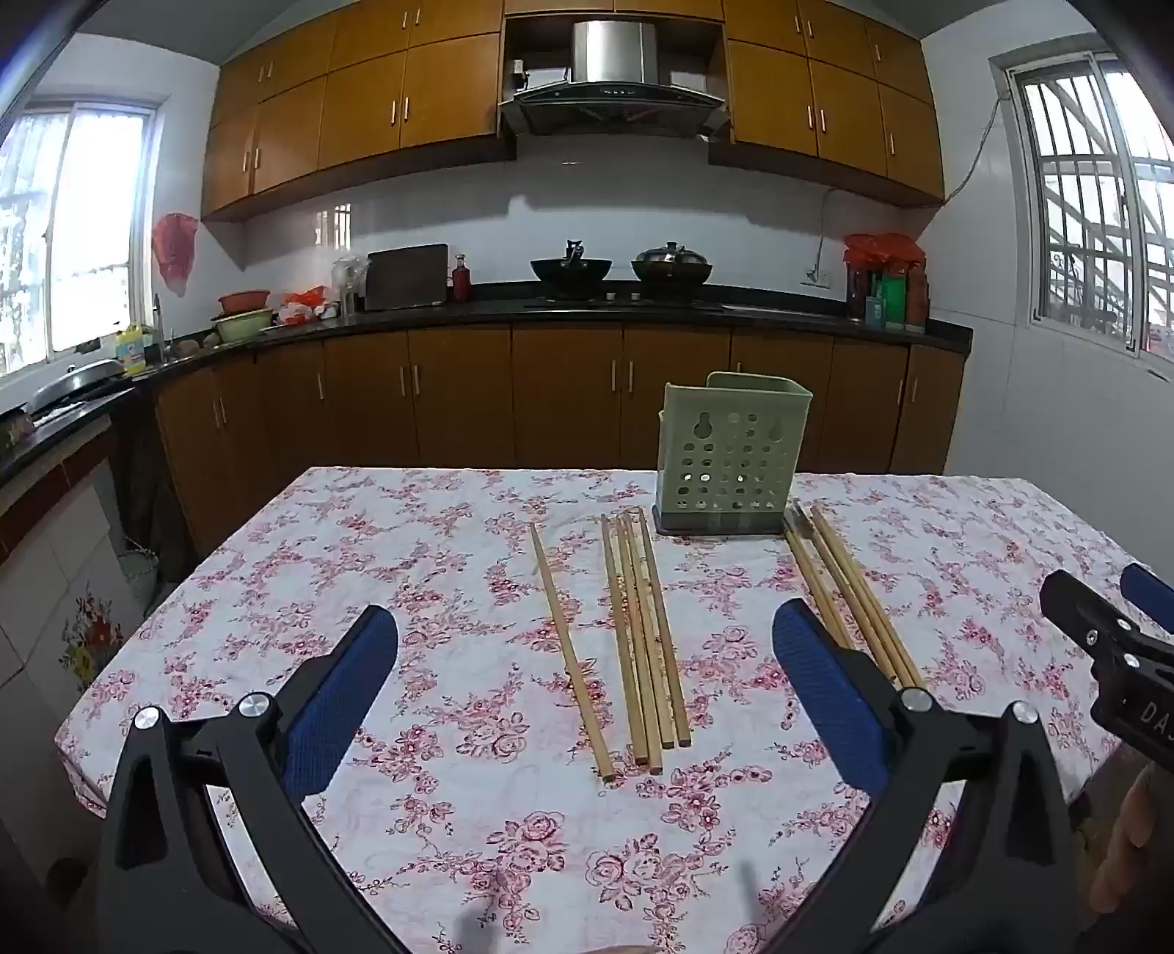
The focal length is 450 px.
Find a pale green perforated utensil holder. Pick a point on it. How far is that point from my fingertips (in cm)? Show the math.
Where the fingertips would meet: pixel (584, 594), depth ≈ 13.1 cm
Pale green perforated utensil holder: pixel (731, 435), depth ≈ 38.1 cm
Forward = object depth - fingertip depth = 38.1 - 13.1 = 25.0 cm
Right of the fingertips ≈ 12.8 cm
Down from the fingertips ≈ -7.1 cm
Total distance = sqrt(forward^2 + right^2 + down^2) = sqrt(25.0^2 + 12.8^2 + (-7.1)^2) = 29.0 cm
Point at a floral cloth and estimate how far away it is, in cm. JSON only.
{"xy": [467, 809], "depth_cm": 17.4}
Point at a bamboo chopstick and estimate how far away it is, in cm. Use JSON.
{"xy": [605, 766], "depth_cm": 20.2}
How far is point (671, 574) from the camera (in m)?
0.37
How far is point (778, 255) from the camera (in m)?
1.84
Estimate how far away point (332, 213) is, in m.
1.76
